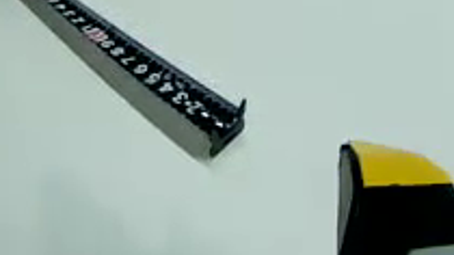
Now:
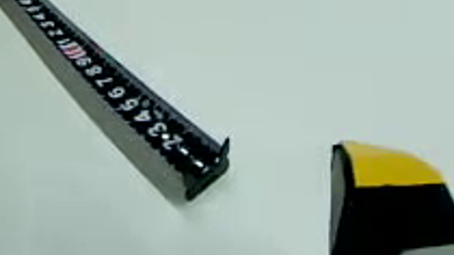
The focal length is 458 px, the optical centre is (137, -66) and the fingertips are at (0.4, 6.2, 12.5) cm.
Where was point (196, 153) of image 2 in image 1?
[216, 115]
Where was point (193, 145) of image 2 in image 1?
[213, 109]
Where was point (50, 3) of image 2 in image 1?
out of view
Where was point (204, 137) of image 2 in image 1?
[222, 101]
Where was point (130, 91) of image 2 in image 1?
[153, 67]
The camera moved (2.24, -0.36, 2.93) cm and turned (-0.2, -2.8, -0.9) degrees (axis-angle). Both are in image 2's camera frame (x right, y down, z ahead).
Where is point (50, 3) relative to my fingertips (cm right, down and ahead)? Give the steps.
Same point in image 1: out of view, so can't triangulate
Depth by eye ≈ 28.2 cm
Right of the camera ≈ -5.5 cm
Down from the camera ≈ 4.3 cm
Offset = (right, down, depth) - fingertips = (-5.5, 4.3, 28.2) - (0.4, 6.2, 12.5) = (-5.9, -1.9, 15.7) cm
Between the fingers? no
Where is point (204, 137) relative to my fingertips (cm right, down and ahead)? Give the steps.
Same point in image 1: (222, 101)
Lens distortion: large, but it mostly cancels out here
With the camera's turn undone = (222, 101) rotated by (0.2, 2.8, 0.9) degrees = (243, 102)
Shift in x = 243 - 204 = 39 px
Pixels from centre = 243 - 137 = 106 px
Depth = (focal length * move right - pixels from centre * move ahead) / shift = (458 * 2.24 - 106 * 2.93) / 39 = (1025.92 - 310.58) / 39 = 715.34 / 39 = 18.3 cm
Right of the camera ≈ 2.9 cm
Down from the camera ≈ 8.8 cm
Offset = (right, down, depth) - fingertips = (2.9, 8.8, 18.3) - (0.4, 6.2, 12.5) = (2.5, 2.6, 5.8) cm
Between the fingers? no
